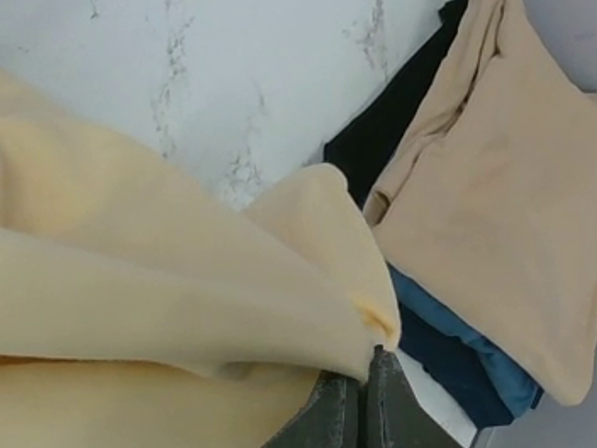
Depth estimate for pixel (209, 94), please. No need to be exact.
About 0.39 metres from the camera.

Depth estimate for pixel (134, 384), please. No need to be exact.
About 0.17 metres from the camera.

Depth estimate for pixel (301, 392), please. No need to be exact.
About 0.16 metres from the camera.

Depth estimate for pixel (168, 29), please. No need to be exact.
About 0.38 metres from the camera.

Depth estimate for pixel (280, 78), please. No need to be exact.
About 0.42 metres from the camera.

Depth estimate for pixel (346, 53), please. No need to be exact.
About 0.45 metres from the camera.

